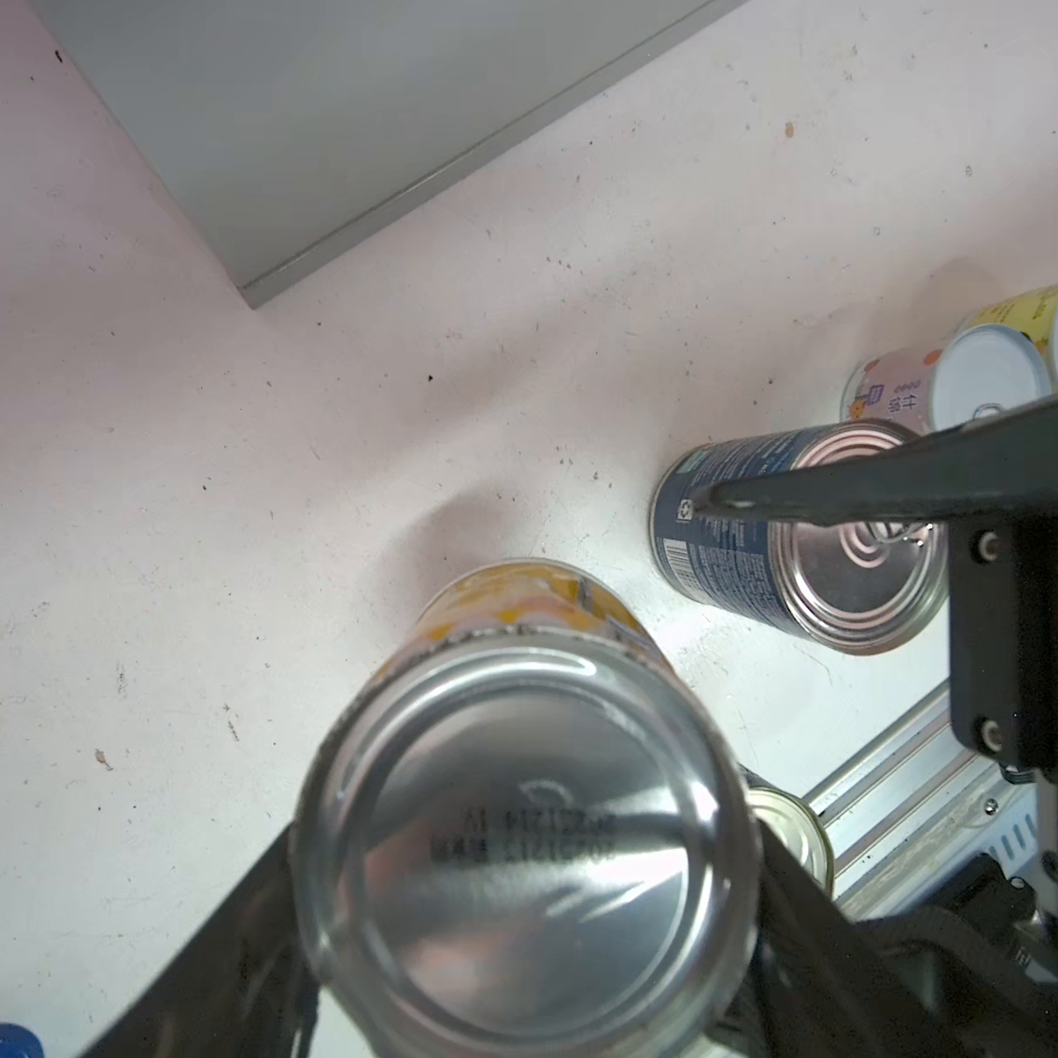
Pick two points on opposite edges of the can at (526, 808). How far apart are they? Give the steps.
Actual size: about 6.0 cm
Edge pixels: (297, 808), (748, 808)
Size in the image = 748 - 297 = 451 px
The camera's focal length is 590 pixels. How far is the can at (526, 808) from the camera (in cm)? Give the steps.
Depth = focal length * actual size / size in the image = 590 * 6.0 / 451 = 7.8 cm
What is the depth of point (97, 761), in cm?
27.3
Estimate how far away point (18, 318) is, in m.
0.260
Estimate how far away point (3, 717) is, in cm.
26.4
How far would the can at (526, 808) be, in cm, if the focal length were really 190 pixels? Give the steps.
Depth = focal length * actual size / size in the image = 190 * 6.0 / 451 = 2.5 cm
